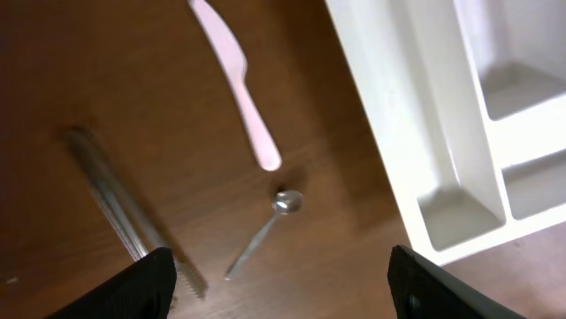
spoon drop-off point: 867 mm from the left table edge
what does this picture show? it shows a few utensils spread out on a brown wooden table beside a white divided tray, seen from above with a gripper's black fingers in view.
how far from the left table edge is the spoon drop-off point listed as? 867 mm
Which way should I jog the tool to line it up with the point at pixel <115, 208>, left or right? left
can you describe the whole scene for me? a pink plastic knife and a small metal spoon lie on a dark brown wooden surface, with a couple of long, thin dark and shiny items on the left. a white tray with several compartments sits on the right and looks empty. two black gripper fingers poke in at the bottom edge.
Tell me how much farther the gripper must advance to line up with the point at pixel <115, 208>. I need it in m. 0.184
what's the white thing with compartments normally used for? it's normally used for keeping cutlery or other small items sorted.
